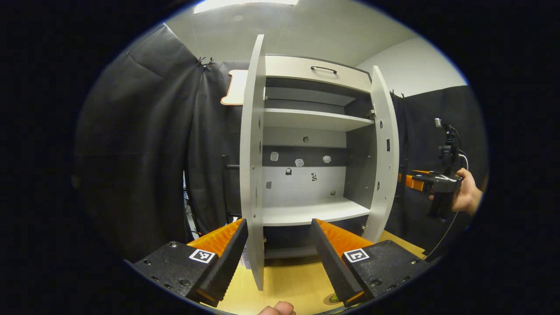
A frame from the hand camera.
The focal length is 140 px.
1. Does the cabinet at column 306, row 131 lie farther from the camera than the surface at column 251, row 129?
Yes
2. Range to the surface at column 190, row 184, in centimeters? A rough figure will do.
68 centimeters
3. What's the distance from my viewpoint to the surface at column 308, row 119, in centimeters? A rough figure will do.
55 centimeters
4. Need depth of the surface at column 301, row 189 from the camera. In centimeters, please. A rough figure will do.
72 centimeters
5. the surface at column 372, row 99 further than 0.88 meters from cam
No
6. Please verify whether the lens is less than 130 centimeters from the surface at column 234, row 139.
Yes
